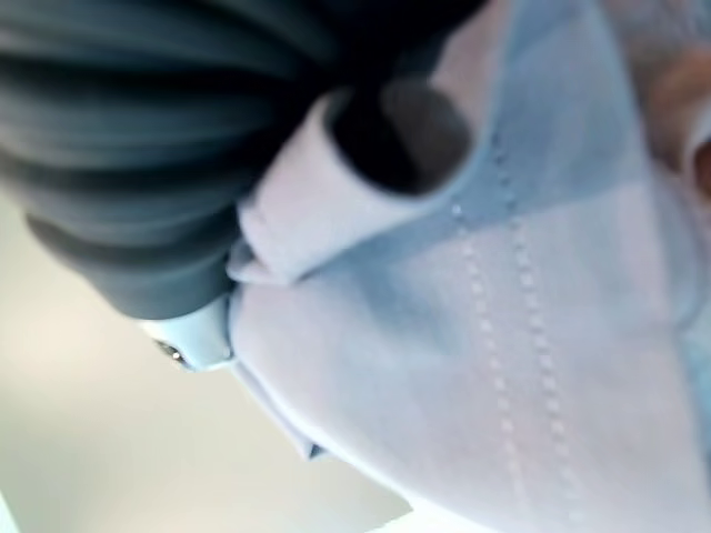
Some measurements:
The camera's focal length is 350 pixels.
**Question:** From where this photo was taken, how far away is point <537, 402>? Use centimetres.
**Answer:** I'd say 7.7 cm.

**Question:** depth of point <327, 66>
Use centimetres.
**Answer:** The depth is 6.5 cm.

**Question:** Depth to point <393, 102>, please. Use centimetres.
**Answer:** 6.5 cm from the camera.

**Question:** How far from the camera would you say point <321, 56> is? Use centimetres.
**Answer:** The depth is 6.3 cm.

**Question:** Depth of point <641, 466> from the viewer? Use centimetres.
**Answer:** Its depth is about 7.4 cm.

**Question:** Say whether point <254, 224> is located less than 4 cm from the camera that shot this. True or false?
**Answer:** False.

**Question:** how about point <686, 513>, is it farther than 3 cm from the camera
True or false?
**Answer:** True.

